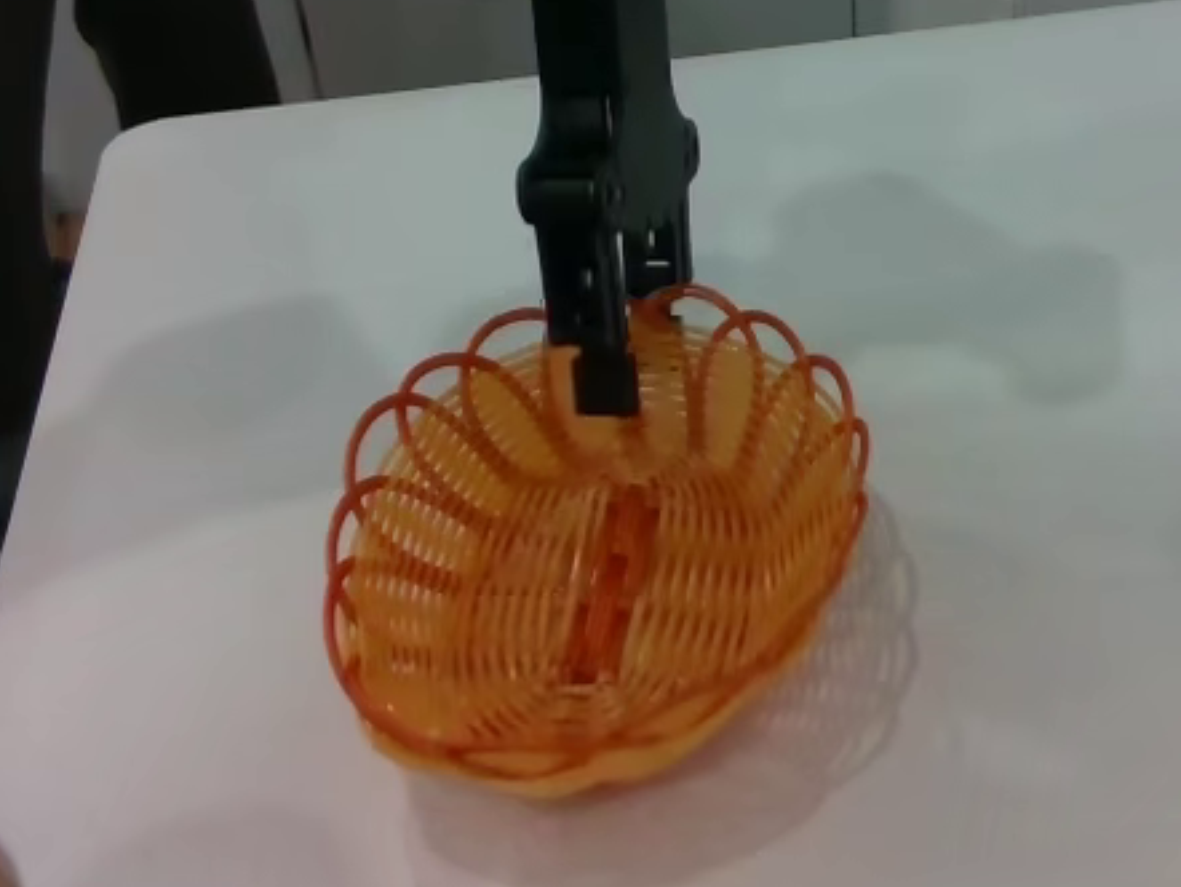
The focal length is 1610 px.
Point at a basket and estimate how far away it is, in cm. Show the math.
Location: (570, 591)
Endpoints: (329, 585), (868, 505)
Span in the image = sqrt((868 - 329)^2 + (585 - 505)^2) = 545 px
Real span ≈ 14.5 cm
Distance = focal length * real span / span in the image = 1610 * 14.5 / 545 = 42.8 cm
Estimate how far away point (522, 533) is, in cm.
44.3
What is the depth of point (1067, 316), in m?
0.587
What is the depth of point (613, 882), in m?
0.382
